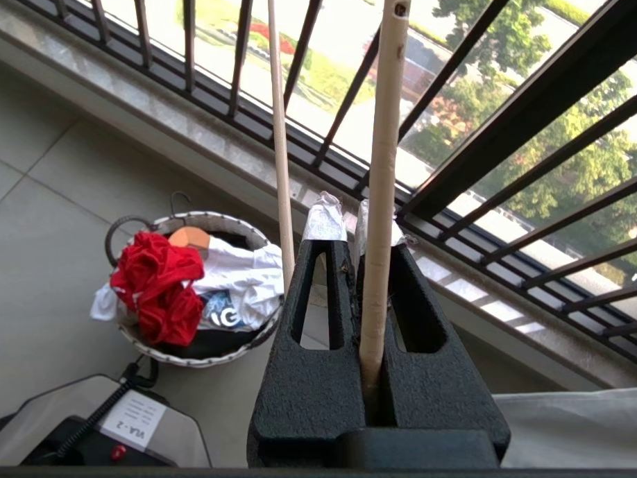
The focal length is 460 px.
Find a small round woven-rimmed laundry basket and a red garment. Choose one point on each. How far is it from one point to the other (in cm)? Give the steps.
Small round woven-rimmed laundry basket: at (218, 223), depth ≈ 106.8 cm
Red garment: at (157, 265), depth ≈ 87.5 cm
Gap across the image ≈ 11.4 cm
Depth gap = 106.8 - 87.5 = 19.3 cm
Straight-line distance = √(gap across the image² + depth gap²) = √(11.4² + 19.3²) = 22.4 cm
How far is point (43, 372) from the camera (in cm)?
116.0
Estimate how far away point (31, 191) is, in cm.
130.1
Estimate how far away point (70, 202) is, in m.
1.312
